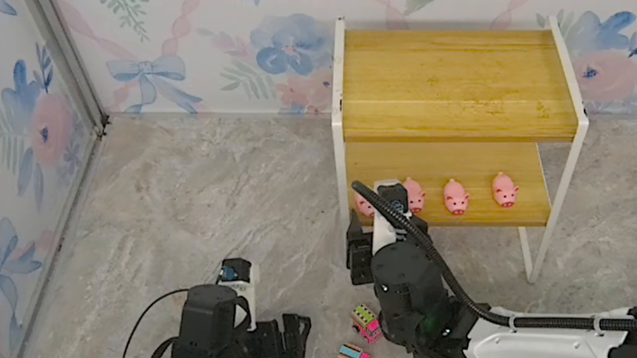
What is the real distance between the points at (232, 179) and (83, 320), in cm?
33.4
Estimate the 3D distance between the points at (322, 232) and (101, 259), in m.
0.358
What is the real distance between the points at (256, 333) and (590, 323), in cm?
43.9
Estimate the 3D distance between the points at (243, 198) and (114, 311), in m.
0.274
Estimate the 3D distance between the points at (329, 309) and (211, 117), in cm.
48.0
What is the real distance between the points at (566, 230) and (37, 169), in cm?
88.6
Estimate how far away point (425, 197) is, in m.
0.882
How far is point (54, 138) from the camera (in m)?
1.125
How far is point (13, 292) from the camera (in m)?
0.995
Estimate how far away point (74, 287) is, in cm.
100.2
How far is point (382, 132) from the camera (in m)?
0.752
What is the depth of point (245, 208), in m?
1.097
